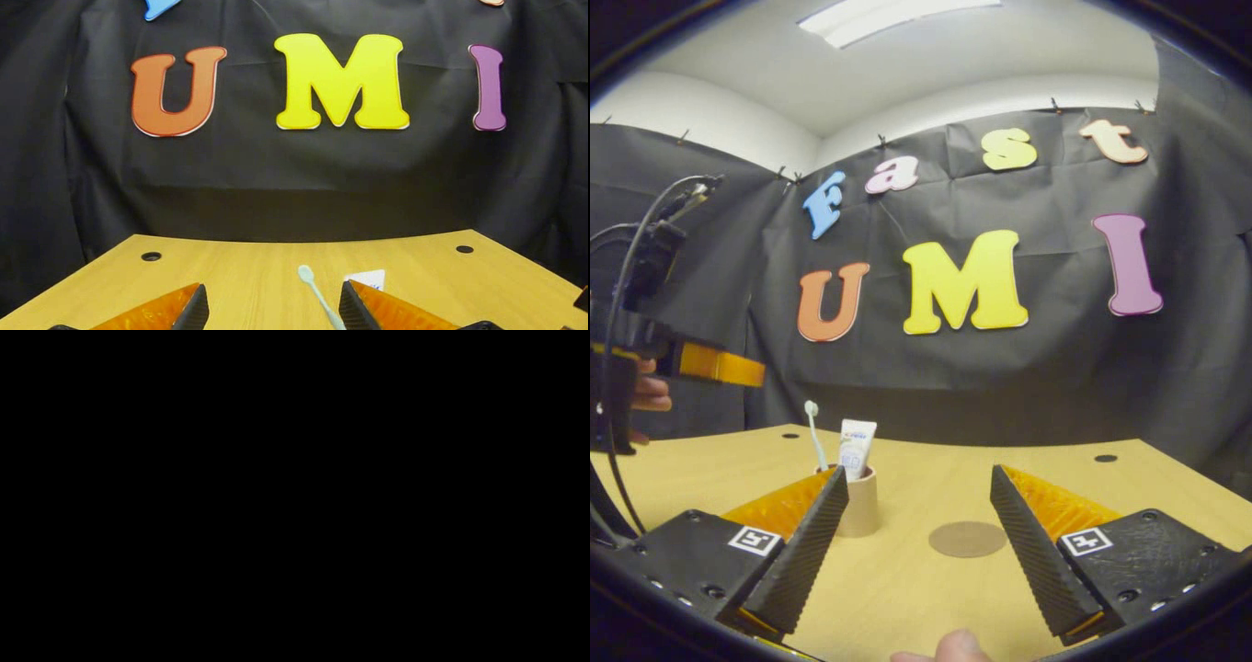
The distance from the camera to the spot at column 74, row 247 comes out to 58.5 cm.
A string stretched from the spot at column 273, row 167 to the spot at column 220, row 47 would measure 40.5 cm.
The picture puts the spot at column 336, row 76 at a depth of 64.8 cm.
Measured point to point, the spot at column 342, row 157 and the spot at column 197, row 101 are 41.9 cm apart.
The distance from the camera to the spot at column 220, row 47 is 64.9 cm.
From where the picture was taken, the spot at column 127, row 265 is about 46.9 cm away.
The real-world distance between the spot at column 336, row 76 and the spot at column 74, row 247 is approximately 96.7 cm.
